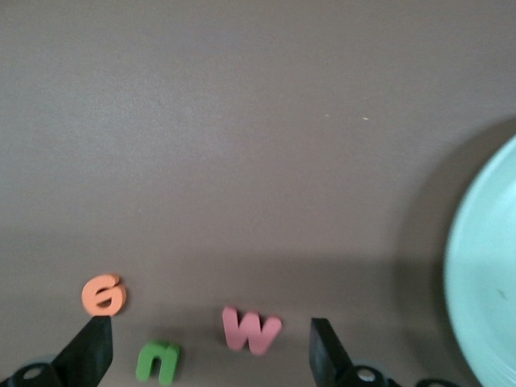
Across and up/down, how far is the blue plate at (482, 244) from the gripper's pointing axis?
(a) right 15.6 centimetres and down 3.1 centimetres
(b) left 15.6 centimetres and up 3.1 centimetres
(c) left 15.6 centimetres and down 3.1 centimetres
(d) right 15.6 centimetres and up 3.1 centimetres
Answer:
d
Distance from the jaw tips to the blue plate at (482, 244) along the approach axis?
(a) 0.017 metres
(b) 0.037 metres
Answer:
b
